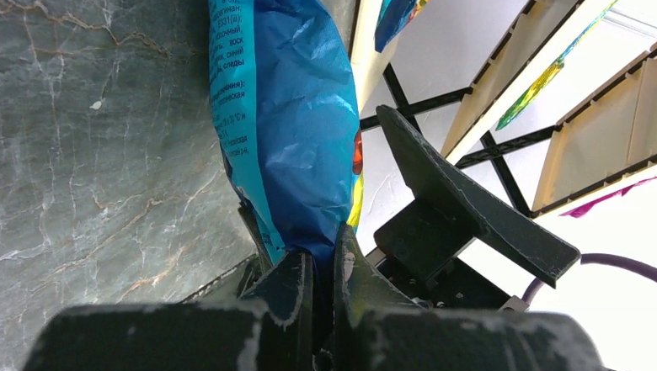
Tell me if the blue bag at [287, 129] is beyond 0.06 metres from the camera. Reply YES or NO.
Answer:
YES.
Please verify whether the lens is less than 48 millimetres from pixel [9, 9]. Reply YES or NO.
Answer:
NO.
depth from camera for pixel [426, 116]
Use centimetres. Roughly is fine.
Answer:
Its depth is about 87 centimetres.
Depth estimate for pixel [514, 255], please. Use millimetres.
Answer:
I'd say 181 millimetres.
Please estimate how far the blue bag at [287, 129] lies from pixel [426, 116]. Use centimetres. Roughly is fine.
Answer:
I'd say 79 centimetres.
